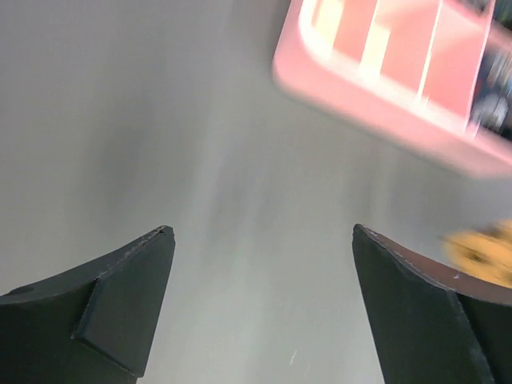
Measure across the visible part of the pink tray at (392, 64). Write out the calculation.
True size ≈ 18.0 cm
Edges: (282, 88), (474, 88)
Size in pixels = 474 - 282 = 192 px
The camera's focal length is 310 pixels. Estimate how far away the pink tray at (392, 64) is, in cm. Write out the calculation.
Depth = focal length * true size / size in pixels = 310 * 18.0 / 192 = 29.1 cm
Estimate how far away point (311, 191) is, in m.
0.30
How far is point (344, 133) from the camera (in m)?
0.32
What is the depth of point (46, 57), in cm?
23.6
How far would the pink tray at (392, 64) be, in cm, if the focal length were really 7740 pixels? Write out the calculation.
Depth = focal length * true size / size in pixels = 7740 * 18.0 / 192 = 725.6 cm
